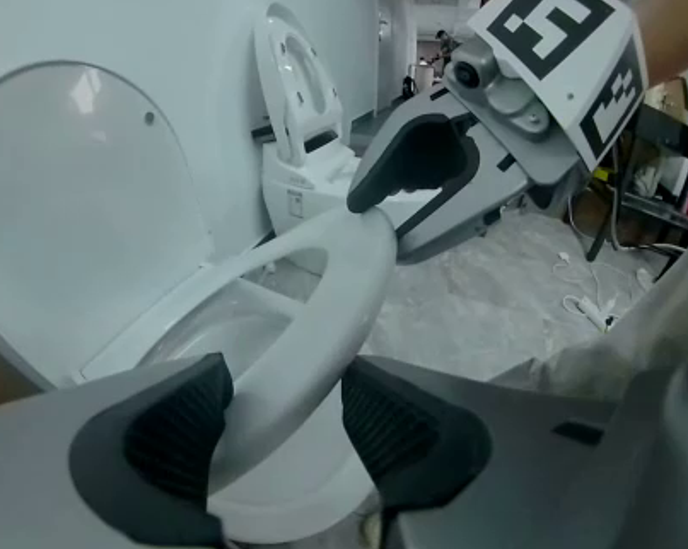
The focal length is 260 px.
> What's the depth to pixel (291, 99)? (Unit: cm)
65.1 cm.
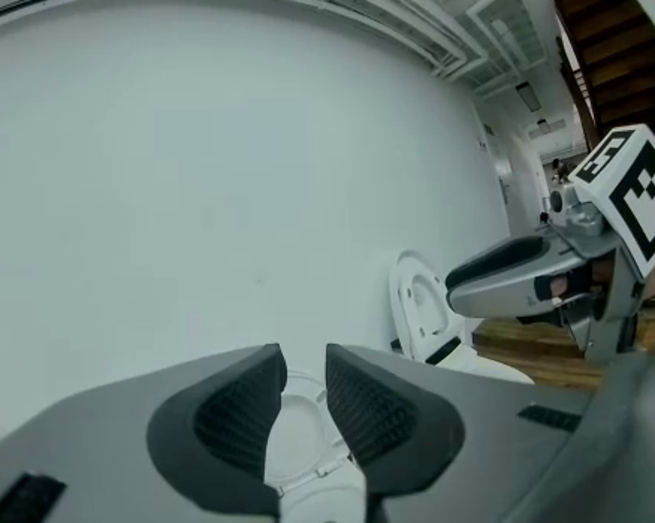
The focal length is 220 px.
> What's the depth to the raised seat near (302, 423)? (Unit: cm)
62.5 cm.
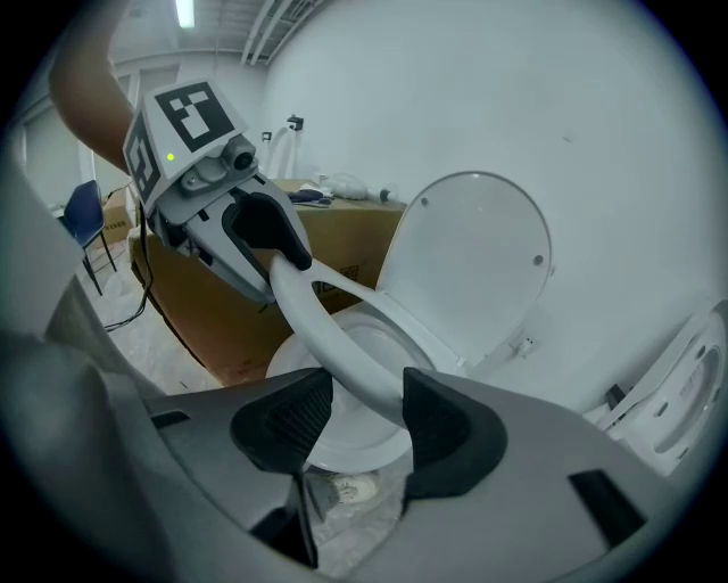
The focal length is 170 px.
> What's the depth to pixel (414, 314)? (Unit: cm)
46.2 cm.
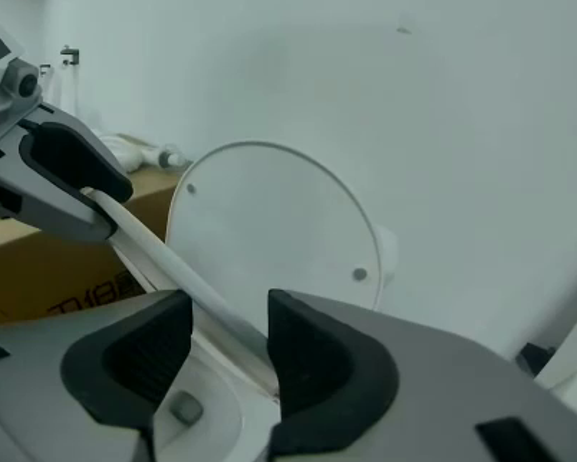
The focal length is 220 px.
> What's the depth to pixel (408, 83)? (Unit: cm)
33.6 cm.
